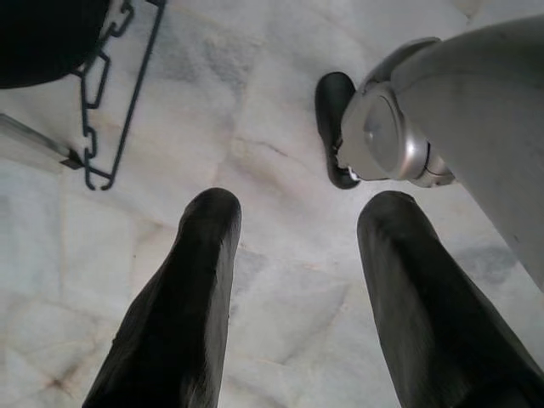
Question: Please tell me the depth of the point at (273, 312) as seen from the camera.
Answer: The depth is 68.5cm.

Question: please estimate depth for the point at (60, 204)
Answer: Somewhere near 62.8cm.

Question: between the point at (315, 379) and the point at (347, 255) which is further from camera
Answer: The point at (315, 379) is farther.

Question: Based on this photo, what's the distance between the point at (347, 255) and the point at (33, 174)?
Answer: ~58.7cm

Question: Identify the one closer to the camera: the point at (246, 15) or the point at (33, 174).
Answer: It looks like the point at (246, 15) is nearer.

